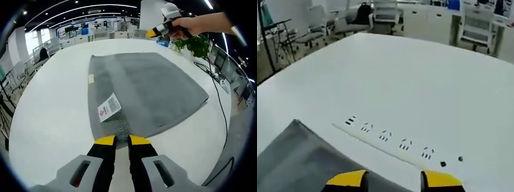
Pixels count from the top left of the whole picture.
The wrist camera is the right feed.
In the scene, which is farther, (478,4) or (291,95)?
(478,4)

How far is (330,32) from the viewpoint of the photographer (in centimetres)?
322.6

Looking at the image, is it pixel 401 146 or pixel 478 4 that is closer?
pixel 401 146

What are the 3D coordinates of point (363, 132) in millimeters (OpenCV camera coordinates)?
(-43, 70, 295)

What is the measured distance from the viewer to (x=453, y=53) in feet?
1.95

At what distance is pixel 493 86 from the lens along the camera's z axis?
0.39 m

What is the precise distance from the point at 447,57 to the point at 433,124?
368mm

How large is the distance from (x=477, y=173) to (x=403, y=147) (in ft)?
0.46

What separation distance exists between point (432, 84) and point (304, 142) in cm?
34.5

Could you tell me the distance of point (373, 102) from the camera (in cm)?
36.6

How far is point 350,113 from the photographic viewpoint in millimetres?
340

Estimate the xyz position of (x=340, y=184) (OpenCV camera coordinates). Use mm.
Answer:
(-27, 52, 79)

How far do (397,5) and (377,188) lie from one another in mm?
2712

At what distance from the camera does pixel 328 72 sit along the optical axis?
509 millimetres

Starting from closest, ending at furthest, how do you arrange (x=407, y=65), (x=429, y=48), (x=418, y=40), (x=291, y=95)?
(x=291, y=95)
(x=407, y=65)
(x=429, y=48)
(x=418, y=40)

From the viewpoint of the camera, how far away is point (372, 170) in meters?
0.23

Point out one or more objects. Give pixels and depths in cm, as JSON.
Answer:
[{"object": "table", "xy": [477, 99], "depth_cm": 35.2}, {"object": "towel", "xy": [285, 174], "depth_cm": 21.4}]

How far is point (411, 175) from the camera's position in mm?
217
